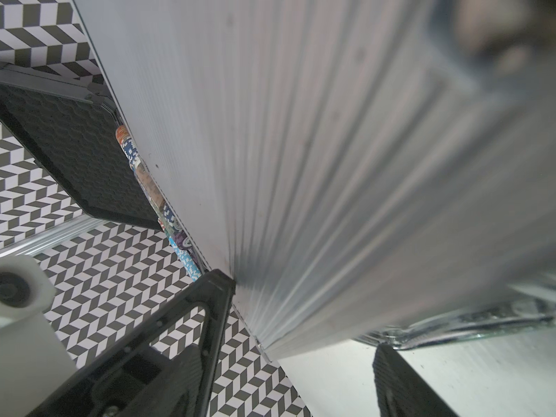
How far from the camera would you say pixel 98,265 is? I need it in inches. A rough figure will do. Pixel 98,265 sits about 24 inches away.
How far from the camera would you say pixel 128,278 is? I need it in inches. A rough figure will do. Pixel 128,278 sits about 24 inches away.
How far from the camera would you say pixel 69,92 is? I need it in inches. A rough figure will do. Pixel 69,92 sits about 12 inches away.
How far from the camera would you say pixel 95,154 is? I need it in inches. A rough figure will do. Pixel 95,154 sits about 16 inches away.
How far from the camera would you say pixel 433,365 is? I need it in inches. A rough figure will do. Pixel 433,365 sits about 5 inches away.
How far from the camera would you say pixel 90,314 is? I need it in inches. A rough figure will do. Pixel 90,314 sits about 22 inches away.
